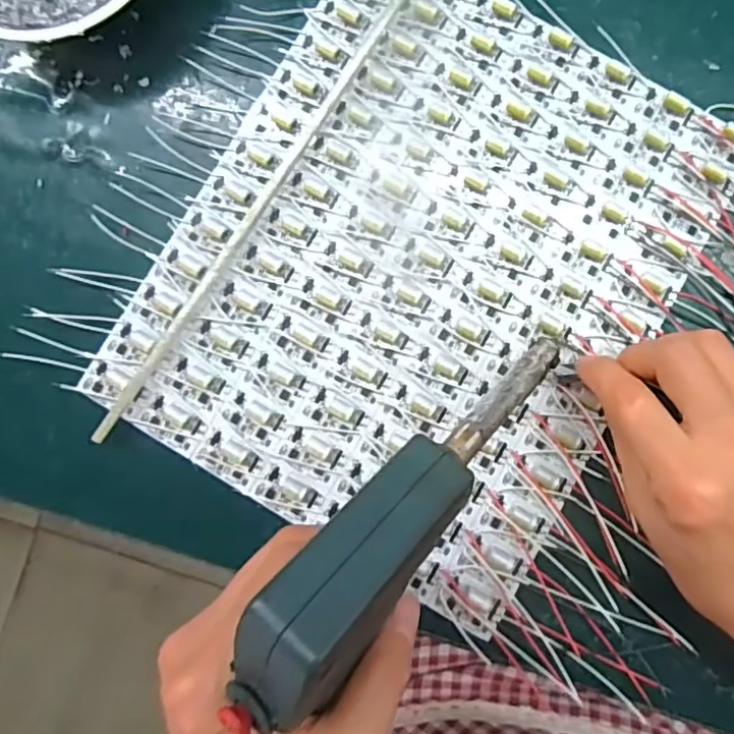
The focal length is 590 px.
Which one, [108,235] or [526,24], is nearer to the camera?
[526,24]

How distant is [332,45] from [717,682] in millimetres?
375

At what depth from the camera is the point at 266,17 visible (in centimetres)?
30.8

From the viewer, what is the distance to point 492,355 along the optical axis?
301 mm

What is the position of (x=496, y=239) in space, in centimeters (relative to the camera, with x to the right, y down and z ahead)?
(6.7, -6.6, 29.5)

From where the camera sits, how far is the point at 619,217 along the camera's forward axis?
279 millimetres

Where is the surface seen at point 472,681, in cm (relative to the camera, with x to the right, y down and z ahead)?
(6.4, 17.6, 36.5)

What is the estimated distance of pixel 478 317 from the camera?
299 millimetres

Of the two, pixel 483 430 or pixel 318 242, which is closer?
pixel 483 430

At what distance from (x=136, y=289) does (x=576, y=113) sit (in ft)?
0.816

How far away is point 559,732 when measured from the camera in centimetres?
33.8

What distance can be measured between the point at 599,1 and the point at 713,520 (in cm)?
26.1

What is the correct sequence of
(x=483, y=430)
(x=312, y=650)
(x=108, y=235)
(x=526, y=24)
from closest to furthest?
(x=312, y=650), (x=483, y=430), (x=526, y=24), (x=108, y=235)

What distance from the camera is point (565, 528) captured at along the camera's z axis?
11.71 inches

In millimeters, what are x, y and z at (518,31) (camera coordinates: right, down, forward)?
(80, -179, 286)

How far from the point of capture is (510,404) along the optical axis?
0.241 metres

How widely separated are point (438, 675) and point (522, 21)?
14.56 inches

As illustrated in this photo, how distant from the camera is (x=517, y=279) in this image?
0.969 ft

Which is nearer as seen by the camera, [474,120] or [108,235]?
[474,120]

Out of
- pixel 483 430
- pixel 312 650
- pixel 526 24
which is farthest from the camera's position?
pixel 526 24

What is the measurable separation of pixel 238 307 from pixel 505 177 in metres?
0.154

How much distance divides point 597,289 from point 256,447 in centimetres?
19.1

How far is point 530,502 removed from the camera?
0.990 feet
